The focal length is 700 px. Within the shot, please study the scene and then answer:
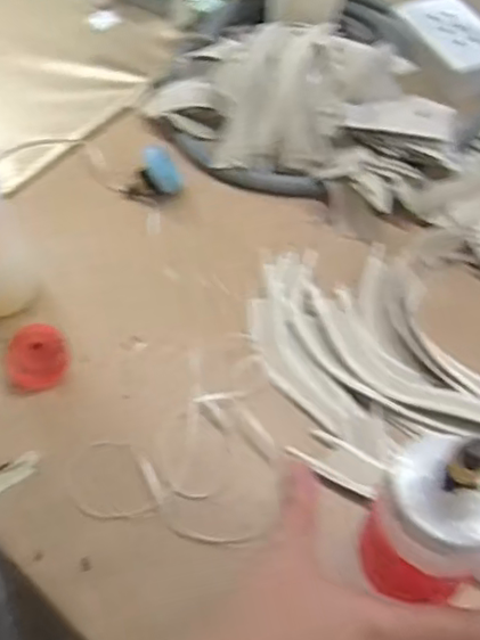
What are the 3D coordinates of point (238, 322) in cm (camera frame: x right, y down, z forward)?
(-0.2, 0.1, 54.2)

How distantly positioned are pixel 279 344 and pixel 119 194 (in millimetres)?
208

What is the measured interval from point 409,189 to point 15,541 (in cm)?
40.5

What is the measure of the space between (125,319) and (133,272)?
0.143ft

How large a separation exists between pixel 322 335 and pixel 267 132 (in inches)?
7.69

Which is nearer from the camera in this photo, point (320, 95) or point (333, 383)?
point (333, 383)

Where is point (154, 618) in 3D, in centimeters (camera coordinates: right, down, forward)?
(-5.2, 17.5, 42.6)

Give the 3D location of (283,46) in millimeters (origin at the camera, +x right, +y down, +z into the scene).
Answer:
(37, -240, 608)

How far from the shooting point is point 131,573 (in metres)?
0.437

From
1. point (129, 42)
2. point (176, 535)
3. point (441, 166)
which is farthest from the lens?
point (129, 42)

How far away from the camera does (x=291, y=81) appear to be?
1.974ft

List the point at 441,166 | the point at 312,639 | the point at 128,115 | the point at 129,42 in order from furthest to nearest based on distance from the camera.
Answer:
the point at 129,42, the point at 128,115, the point at 441,166, the point at 312,639

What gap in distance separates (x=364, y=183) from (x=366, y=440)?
20.8cm

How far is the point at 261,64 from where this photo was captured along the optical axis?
60.1 cm

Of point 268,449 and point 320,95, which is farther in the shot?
point 320,95

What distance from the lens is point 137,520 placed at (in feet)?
1.492

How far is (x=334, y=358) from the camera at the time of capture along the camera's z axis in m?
0.520

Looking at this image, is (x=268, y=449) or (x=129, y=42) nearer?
(x=268, y=449)

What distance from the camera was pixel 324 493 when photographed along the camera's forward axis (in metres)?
0.463

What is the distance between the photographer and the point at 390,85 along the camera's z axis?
66.1 centimetres

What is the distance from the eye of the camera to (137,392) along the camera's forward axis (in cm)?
50.4

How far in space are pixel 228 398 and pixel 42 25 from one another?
513 mm

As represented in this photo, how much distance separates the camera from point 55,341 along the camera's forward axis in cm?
50.6
